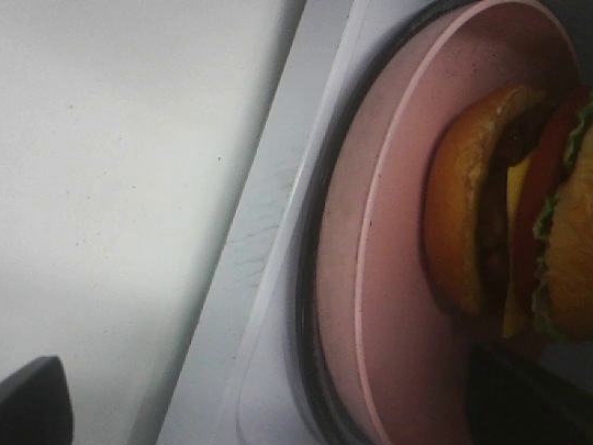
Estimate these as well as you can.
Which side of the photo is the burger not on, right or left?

Left

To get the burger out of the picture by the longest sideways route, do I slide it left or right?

Left

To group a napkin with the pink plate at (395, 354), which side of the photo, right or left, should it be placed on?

Right

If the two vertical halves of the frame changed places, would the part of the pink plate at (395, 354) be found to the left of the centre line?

Yes

